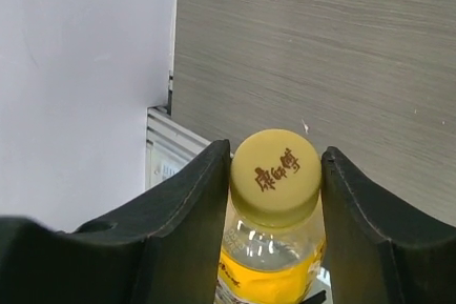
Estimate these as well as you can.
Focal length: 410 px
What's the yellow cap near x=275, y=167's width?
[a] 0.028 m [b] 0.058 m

[a] 0.028 m

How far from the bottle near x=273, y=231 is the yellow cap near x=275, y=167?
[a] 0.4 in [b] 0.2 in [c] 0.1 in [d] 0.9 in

[d] 0.9 in

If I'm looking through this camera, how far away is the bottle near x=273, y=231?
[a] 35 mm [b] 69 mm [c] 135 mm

[c] 135 mm

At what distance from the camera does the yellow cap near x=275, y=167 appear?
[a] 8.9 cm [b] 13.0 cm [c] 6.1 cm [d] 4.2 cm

[b] 13.0 cm

